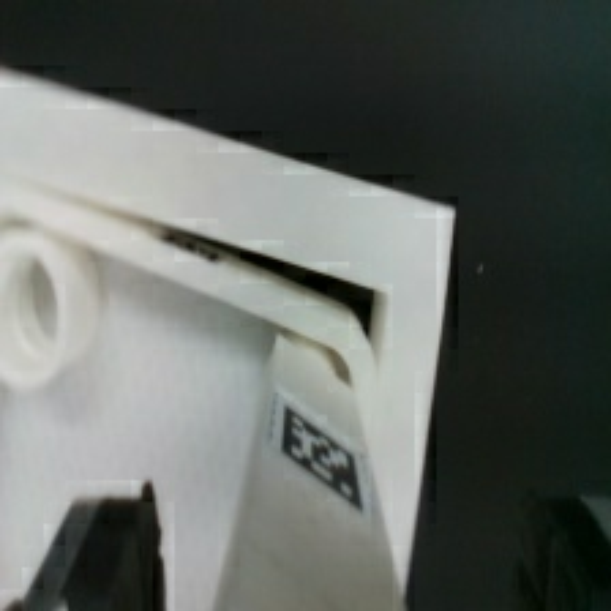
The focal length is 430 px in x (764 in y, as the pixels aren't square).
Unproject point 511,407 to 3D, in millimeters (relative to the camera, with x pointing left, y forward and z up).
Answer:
(-87, 187, -26)

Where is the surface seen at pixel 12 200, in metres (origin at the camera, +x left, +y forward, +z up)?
(0.104, 0.150, 0.020)

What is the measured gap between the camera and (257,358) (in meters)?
0.181

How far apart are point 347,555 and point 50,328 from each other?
14.7 cm

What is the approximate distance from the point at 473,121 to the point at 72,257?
15.8 cm

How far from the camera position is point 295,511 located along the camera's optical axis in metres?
0.084

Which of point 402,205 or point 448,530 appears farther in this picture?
point 448,530

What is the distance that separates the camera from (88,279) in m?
0.166

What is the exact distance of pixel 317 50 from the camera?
0.173m

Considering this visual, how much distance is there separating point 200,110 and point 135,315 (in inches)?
2.14

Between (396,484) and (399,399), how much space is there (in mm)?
18

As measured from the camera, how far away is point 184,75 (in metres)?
0.173

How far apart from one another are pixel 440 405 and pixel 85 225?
0.145 m

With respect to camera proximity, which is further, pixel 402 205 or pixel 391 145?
pixel 391 145

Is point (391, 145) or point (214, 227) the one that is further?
point (391, 145)

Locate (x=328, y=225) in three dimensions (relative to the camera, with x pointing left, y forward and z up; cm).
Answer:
(-0.7, 15.2, 1.5)

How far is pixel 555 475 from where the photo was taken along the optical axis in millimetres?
190

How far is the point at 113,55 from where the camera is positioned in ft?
0.564

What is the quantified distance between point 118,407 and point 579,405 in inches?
7.75

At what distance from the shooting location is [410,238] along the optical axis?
6.03 inches

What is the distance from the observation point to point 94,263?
0.172 meters
